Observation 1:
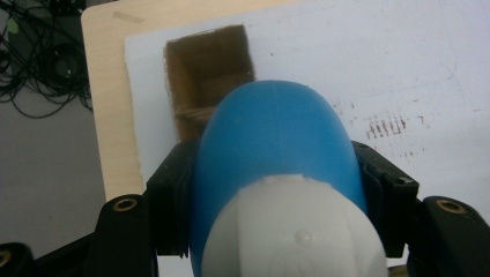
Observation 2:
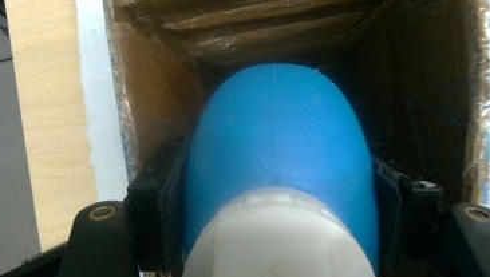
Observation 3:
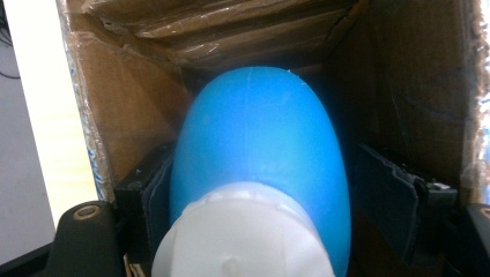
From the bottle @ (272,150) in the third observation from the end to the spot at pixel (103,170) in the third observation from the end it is 50.7 cm.
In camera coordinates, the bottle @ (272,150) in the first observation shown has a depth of 7.5 cm.
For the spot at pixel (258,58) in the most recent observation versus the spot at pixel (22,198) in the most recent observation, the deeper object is the spot at pixel (22,198) in the most recent observation.
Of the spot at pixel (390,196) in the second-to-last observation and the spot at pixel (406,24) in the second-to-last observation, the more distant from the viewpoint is the spot at pixel (406,24) in the second-to-last observation.
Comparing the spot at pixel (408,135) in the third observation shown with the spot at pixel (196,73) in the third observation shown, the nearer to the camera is the spot at pixel (408,135) in the third observation shown.
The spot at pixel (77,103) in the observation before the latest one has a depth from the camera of 28.7 cm.
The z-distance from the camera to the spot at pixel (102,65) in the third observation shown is 7.9 cm.
